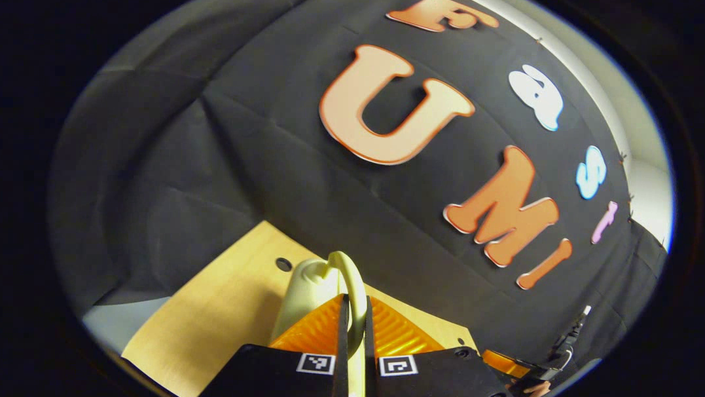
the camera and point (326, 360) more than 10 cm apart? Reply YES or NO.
NO.
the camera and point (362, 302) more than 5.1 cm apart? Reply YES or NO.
YES.
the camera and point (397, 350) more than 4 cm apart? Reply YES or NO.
YES.
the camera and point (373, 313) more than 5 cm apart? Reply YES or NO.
YES.
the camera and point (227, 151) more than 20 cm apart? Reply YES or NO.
YES.
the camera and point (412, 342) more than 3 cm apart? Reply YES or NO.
YES.
